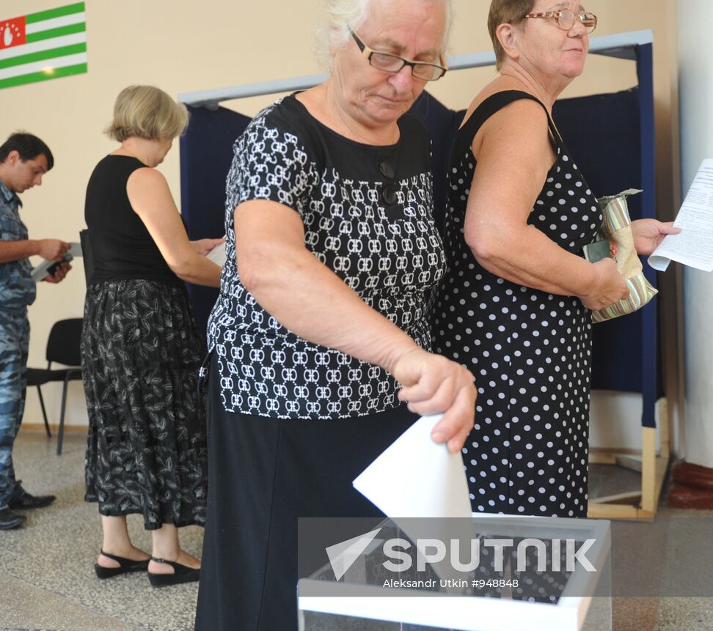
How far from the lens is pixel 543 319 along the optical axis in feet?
4.59

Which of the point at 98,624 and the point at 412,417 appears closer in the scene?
the point at 412,417

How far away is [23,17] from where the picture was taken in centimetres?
553

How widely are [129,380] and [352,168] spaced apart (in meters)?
1.59

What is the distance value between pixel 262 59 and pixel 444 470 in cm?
427

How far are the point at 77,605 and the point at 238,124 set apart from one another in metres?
1.87

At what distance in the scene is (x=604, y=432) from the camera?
13.1ft

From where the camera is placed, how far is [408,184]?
1196 millimetres

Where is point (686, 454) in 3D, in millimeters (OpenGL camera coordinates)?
(1303, -549, -3262)

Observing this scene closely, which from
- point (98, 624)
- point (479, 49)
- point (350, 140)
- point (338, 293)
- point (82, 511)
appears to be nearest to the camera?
point (338, 293)

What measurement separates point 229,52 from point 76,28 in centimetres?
123

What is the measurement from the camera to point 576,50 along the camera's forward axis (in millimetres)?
1500

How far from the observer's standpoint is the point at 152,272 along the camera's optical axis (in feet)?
8.25

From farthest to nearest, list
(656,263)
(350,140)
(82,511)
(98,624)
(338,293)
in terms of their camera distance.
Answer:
(82,511), (98,624), (656,263), (350,140), (338,293)

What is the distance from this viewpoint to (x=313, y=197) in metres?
1.08

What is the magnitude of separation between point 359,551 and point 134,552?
1.99 meters

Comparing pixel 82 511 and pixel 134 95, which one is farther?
pixel 82 511

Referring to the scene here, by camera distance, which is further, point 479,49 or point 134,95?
point 479,49

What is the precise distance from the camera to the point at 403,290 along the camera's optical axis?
1180mm

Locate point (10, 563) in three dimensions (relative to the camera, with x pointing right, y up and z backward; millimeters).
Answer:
(-1182, -847, -2845)

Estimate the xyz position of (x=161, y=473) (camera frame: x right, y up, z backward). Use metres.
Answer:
(-0.60, -0.49, -2.56)

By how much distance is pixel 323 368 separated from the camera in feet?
3.69

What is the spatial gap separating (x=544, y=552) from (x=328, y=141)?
23.4 inches
